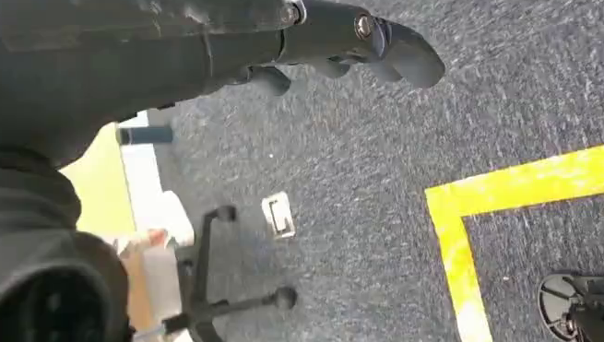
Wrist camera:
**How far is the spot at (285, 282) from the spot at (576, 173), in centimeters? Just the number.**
66.7

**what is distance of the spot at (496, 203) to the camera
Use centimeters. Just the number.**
55.0

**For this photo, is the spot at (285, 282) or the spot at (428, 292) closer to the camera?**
spot at (428, 292)

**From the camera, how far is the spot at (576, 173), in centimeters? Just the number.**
47.4

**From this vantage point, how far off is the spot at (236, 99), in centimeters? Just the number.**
108.7

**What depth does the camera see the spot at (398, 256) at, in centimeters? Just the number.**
69.0

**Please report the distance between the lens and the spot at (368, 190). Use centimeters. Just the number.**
73.3

